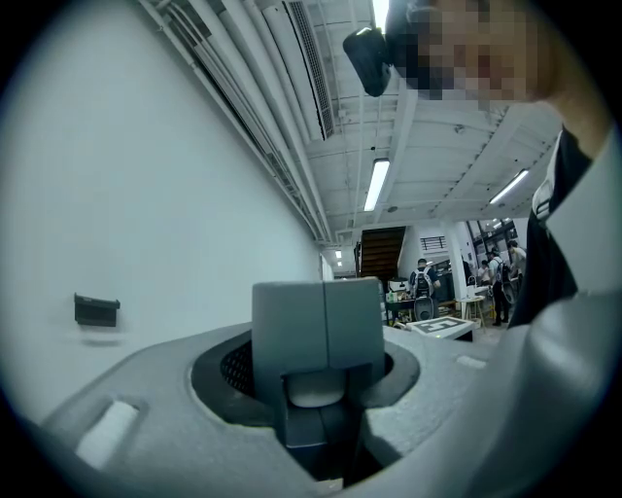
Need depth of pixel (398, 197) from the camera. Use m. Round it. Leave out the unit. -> 2.7
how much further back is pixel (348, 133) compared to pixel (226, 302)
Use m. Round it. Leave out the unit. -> 0.6
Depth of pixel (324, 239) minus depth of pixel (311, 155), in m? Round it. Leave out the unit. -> 2.2
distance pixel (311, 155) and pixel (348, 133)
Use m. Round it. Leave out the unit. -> 0.6
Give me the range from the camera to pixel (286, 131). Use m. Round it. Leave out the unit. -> 1.2
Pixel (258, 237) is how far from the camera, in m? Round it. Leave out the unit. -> 1.4
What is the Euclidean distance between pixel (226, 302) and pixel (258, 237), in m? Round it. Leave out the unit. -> 0.7
